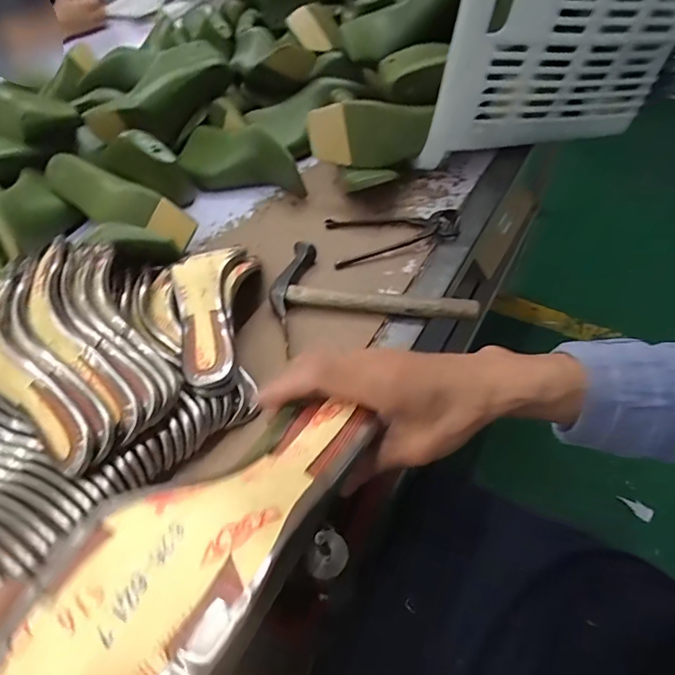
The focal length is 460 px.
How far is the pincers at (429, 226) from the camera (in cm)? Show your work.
Edge pixels: (336, 262), (459, 233)
True size ~ 16.4 cm
Apparent size = sqrt((459 - 336)**2 + (262 - 233)**2) = 126 px
Depth = focal length * true size / apparent size = 460 * 16.4 / 126 = 59.9 cm
